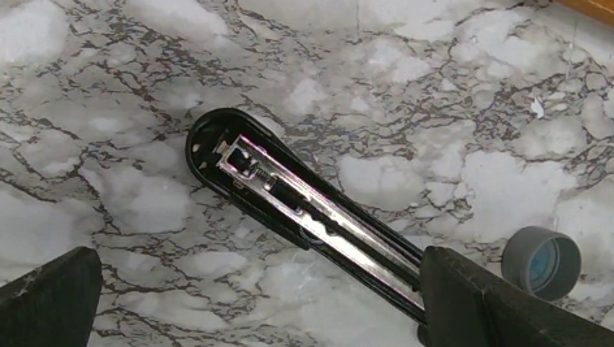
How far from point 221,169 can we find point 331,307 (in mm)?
78

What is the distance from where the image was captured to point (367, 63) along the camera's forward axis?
0.225 metres

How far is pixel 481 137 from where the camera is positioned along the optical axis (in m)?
0.249

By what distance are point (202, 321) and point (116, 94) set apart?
91mm

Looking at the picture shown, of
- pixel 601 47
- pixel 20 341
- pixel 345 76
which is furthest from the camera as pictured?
pixel 601 47

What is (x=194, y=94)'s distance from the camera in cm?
20.3

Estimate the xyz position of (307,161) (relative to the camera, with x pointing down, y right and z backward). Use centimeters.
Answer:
(-0.4, 0.0, -22.1)

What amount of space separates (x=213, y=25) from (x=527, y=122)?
0.482ft

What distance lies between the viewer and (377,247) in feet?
0.703

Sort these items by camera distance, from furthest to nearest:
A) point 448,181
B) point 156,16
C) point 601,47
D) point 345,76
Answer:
1. point 601,47
2. point 448,181
3. point 345,76
4. point 156,16

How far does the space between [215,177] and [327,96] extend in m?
0.056

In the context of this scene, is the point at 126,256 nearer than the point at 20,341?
No

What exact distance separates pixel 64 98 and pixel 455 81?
0.507 feet

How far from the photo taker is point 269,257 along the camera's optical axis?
221 millimetres

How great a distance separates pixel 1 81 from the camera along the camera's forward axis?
0.591ft

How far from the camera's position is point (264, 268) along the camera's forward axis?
221mm

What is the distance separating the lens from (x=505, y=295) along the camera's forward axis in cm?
10.7

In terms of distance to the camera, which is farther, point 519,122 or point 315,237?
point 519,122

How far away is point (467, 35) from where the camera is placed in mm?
240

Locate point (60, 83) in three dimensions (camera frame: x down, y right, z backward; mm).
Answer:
(-30, -83, -187)

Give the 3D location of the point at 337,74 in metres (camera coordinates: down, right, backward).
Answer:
(-0.038, 0.012, -0.221)

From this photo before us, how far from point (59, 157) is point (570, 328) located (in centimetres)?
16.3

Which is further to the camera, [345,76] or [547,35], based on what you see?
[547,35]
